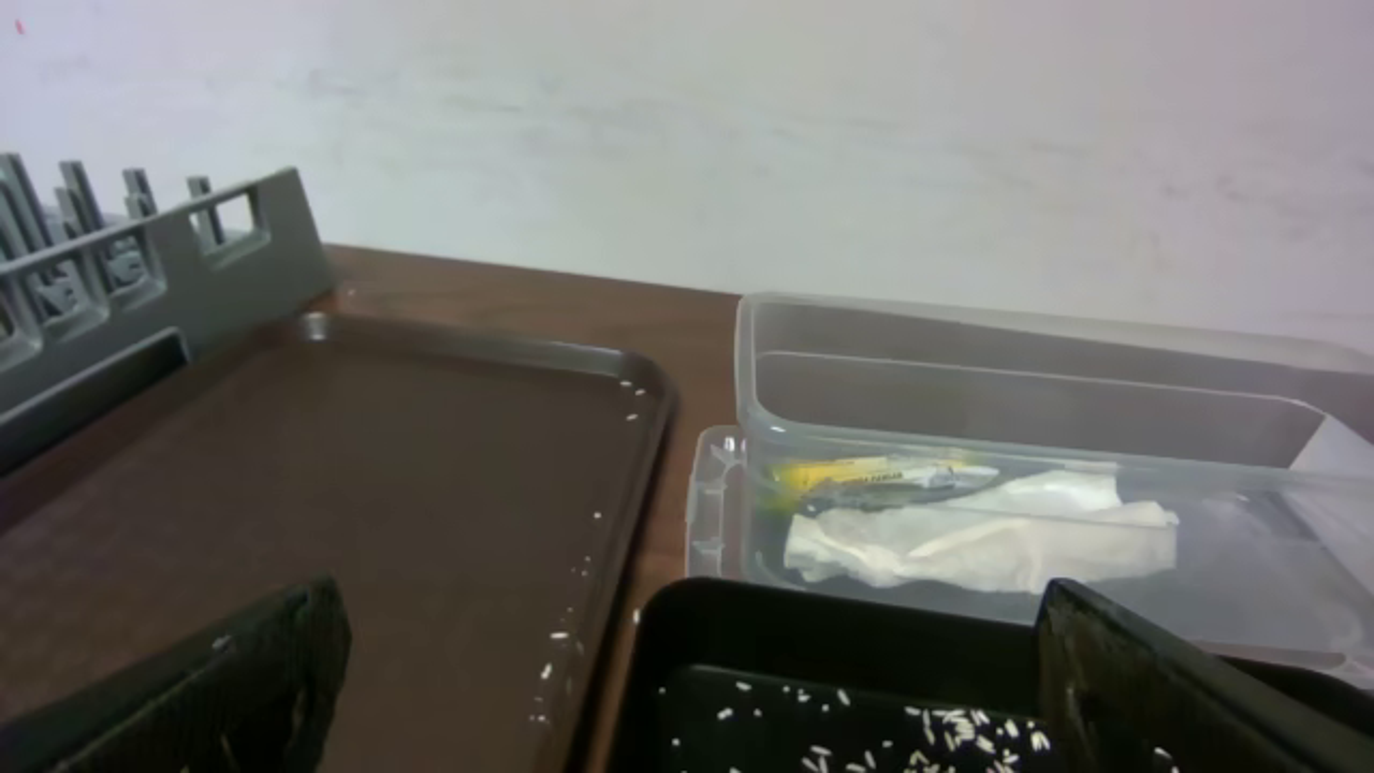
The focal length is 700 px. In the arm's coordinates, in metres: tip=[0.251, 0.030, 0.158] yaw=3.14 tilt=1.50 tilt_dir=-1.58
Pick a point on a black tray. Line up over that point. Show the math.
Black tray: at (731, 643)
Where the gripper would land: below the picture
Error right in the picture: about 0.025 m
Error up in the picture: about 0.129 m
Picture right, in the arm's axes = (cos(yaw), sin(yaw)) = (cos(3.14), sin(3.14)) = (-1.000, 0.002)
Picture up, in the arm's axes = (-sin(yaw), cos(yaw)) = (-0.002, -1.000)
Move = error right * picture right + error up * picture up = 0.025 * (-1.000, 0.002) + 0.129 * (-0.002, -1.000) = (-0.025, -0.129) m
Target = tip + move = (0.251, 0.030) + (-0.025, -0.129) = (0.226, -0.099) m
Distance to move = sqrt((-0.025)^2 + (-0.129)^2) = 0.131 m
Lined up before moving (within 0.02 m)? 0.131 >= 0.02, so no
